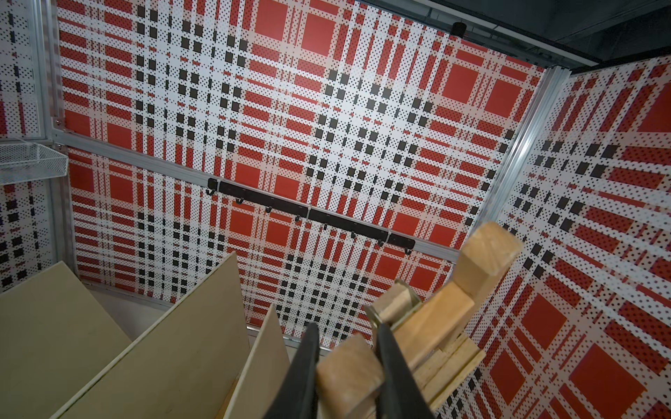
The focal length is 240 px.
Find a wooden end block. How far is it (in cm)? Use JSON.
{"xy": [350, 376], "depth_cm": 6.4}
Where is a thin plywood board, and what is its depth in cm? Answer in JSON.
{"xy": [171, 377], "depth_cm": 39.5}
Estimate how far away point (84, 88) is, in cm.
61.5
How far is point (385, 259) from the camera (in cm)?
73.8
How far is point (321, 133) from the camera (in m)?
0.627
